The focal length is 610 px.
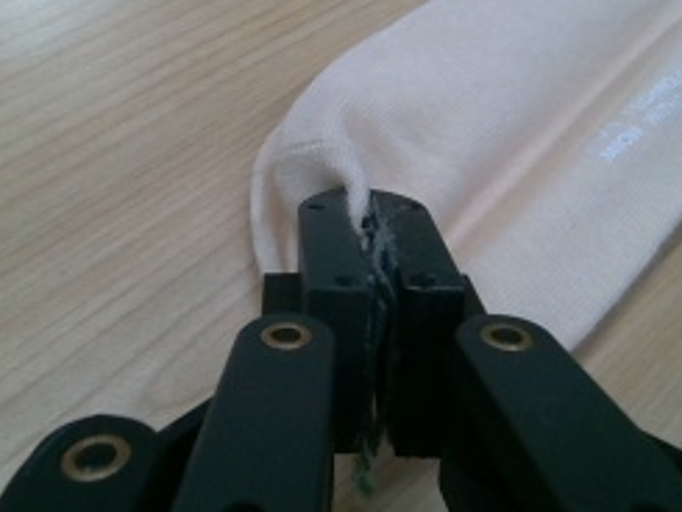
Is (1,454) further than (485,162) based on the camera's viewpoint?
No

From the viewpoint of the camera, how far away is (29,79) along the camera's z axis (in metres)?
0.128

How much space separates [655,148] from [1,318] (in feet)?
0.431

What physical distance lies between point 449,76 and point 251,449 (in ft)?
0.302

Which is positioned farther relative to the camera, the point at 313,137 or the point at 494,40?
the point at 494,40

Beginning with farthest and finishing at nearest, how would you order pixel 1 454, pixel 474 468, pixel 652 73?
pixel 652 73 > pixel 1 454 > pixel 474 468

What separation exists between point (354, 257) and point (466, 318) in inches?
0.68

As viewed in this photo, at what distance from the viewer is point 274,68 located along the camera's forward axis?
14.0cm

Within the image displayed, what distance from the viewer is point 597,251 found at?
0.362 ft

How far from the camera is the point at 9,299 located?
10.6 cm

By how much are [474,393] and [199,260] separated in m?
0.064

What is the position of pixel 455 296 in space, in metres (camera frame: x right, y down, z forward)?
(0.015, 0.005, 0.079)

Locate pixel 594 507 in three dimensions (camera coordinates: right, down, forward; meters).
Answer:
(0.020, 0.020, 0.051)

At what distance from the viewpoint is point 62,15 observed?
137 millimetres

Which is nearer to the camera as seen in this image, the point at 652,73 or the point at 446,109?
the point at 446,109

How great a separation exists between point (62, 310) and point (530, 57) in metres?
0.109

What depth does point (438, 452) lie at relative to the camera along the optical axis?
0.277 ft

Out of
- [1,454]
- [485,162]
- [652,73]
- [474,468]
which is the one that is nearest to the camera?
[474,468]

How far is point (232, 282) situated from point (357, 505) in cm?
4.5

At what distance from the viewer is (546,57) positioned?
0.135 metres

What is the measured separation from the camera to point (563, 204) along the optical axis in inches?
4.57

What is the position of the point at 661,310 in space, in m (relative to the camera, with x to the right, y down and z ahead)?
(0.064, 0.011, 0.126)

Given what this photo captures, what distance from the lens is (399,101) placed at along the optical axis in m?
0.116
